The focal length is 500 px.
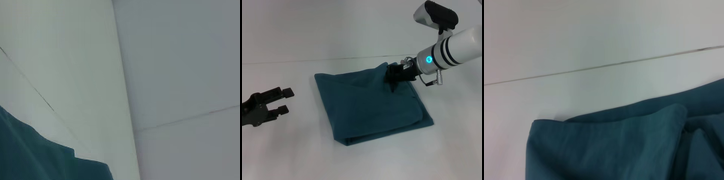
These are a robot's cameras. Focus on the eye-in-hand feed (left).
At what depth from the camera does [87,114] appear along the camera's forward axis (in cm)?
73.0

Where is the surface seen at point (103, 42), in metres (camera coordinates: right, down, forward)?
(-0.033, -0.098, 1.023)

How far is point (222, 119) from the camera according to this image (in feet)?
3.31

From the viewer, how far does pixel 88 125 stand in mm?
724

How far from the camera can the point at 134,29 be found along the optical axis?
1.19 metres

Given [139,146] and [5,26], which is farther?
[139,146]

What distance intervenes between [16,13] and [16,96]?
120 mm

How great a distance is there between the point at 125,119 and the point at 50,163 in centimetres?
50.7

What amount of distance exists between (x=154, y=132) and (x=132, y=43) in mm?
239

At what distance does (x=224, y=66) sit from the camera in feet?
3.50

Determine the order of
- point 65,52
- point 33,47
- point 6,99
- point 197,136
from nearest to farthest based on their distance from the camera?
point 6,99 < point 33,47 < point 65,52 < point 197,136

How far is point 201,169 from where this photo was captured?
3.163 ft

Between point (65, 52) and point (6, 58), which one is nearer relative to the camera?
point (6, 58)

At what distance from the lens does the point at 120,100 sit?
1017 mm

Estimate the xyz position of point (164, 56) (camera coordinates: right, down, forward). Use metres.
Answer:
(0.097, -0.074, 1.128)

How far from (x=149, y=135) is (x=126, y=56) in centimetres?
21.8

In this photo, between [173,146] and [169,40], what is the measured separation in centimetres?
26.1

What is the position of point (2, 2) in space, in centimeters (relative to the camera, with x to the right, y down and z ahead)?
(-12.5, -9.4, 52.3)

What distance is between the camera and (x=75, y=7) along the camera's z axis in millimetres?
857

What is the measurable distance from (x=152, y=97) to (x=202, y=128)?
0.434ft

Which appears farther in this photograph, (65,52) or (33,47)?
(65,52)

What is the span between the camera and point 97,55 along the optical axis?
3.034 feet

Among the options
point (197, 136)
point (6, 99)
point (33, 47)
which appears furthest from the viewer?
point (197, 136)
